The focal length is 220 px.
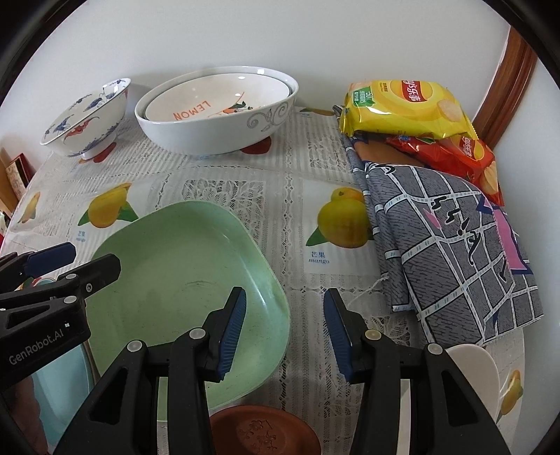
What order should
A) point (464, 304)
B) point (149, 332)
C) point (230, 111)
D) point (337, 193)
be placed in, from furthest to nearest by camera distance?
point (230, 111), point (337, 193), point (149, 332), point (464, 304)

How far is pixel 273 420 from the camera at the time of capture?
3.59 inches

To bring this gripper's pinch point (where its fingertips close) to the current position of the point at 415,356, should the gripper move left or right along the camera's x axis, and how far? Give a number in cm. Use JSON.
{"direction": "right", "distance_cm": 4.7}

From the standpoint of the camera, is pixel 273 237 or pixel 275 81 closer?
pixel 273 237

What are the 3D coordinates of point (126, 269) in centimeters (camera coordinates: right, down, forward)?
(-12.7, 2.4, 13.8)

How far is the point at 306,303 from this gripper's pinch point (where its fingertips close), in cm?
3.0

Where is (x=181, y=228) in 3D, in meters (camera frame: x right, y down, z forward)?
(-0.080, -0.008, 0.155)

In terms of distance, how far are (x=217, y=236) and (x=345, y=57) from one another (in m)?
0.335

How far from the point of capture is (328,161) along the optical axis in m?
0.236

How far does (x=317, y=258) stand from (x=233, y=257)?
0.066 metres

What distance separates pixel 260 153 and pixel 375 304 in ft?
0.642

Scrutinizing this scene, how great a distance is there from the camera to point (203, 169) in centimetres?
20.5

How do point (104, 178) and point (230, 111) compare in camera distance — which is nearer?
point (104, 178)

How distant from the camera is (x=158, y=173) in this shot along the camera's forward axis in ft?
0.666

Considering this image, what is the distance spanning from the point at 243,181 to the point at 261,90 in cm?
15.8

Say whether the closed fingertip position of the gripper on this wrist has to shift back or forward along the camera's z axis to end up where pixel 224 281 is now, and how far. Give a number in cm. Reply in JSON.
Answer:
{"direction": "forward", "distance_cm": 2.4}

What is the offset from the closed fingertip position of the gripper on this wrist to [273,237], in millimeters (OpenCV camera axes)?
(-10, -38, 49)

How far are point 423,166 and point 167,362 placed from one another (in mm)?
339

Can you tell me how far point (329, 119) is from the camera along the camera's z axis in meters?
0.297

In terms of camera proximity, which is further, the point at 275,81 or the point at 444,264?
the point at 275,81

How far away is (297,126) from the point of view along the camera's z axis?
0.272 m

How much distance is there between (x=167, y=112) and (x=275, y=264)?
0.245m

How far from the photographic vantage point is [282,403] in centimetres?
11.5

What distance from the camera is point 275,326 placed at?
134 mm

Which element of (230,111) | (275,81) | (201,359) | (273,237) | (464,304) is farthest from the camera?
(230,111)

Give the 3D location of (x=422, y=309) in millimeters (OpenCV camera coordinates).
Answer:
(95, 48, 121)

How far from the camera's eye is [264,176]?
0.208 m
